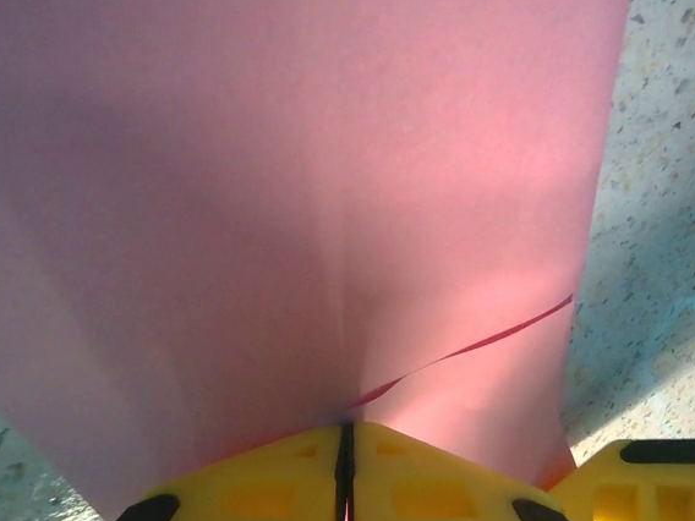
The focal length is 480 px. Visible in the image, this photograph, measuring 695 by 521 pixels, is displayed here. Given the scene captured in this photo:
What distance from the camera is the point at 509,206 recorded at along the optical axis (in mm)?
84

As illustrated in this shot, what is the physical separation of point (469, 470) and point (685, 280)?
0.100m

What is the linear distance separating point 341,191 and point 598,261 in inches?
2.74

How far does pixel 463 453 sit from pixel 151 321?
0.273 ft

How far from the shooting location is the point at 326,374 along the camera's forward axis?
0.266 ft

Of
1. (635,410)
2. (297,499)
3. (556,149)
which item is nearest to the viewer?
(297,499)

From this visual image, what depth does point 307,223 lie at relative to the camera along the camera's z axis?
67mm

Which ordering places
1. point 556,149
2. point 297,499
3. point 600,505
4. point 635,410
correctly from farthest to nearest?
1. point 635,410
2. point 600,505
3. point 556,149
4. point 297,499

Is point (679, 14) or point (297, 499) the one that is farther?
point (679, 14)

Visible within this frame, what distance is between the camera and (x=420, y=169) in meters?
0.071

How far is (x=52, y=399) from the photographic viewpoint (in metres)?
0.061

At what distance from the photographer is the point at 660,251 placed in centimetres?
11.7

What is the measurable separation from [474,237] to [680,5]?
0.054 m

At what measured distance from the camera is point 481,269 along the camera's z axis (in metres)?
0.088

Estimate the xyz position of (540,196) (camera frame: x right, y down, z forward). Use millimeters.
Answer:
(35, -12, 86)

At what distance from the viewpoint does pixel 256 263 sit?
0.216 feet

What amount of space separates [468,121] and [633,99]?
0.040 meters

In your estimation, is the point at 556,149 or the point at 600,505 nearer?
the point at 556,149

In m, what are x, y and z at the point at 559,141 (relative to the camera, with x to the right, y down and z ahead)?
(0.036, -0.020, 0.082)

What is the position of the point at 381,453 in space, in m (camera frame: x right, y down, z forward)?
(0.005, 0.030, 0.074)

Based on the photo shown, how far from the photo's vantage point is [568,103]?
79 mm

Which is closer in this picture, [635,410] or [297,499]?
[297,499]

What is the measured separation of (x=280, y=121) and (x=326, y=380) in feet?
0.146
